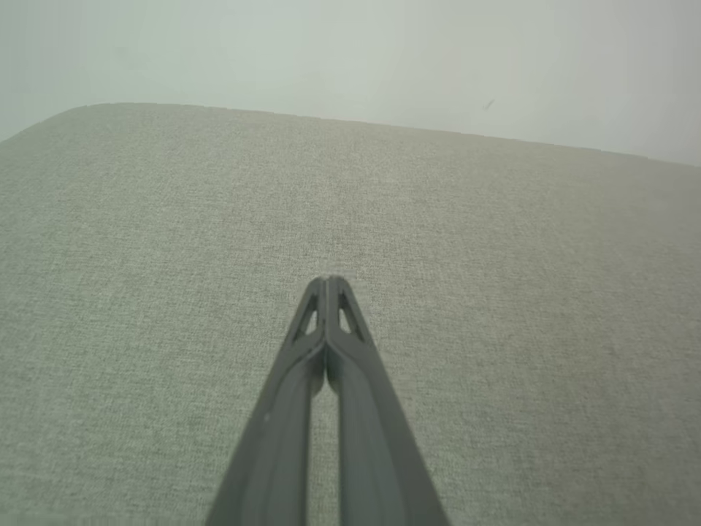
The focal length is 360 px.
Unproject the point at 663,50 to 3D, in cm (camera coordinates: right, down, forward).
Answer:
(48.8, -33.3, 57.6)

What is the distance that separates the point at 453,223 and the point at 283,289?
136 mm

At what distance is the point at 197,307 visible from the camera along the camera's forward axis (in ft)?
0.59

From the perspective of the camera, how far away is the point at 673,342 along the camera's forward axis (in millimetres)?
210

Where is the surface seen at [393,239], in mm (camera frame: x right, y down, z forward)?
(28, -15, 239)

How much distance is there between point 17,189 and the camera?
240mm

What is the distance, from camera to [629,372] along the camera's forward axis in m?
0.19

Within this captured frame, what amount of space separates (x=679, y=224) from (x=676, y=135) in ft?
1.65

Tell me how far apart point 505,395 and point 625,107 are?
0.68 metres

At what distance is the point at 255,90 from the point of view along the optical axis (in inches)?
22.74

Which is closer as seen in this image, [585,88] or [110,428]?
[110,428]

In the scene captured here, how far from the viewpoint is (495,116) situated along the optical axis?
63.0 cm

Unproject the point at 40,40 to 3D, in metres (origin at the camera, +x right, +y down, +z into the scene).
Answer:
(-0.477, -0.347, 0.499)

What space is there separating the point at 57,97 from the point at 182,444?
0.69 metres

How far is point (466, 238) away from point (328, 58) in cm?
44.9

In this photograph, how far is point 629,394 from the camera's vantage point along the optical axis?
183 mm

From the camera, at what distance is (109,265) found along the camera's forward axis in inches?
7.54

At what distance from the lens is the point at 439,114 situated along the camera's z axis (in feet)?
2.05

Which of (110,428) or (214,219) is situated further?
(214,219)

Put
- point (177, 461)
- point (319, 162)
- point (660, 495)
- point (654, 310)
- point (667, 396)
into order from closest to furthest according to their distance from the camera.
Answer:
point (177, 461), point (660, 495), point (667, 396), point (654, 310), point (319, 162)

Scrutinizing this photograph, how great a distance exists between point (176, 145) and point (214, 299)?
0.20 m

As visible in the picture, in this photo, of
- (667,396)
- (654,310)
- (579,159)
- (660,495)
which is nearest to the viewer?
(660,495)

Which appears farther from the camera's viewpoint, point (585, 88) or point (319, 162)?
point (585, 88)
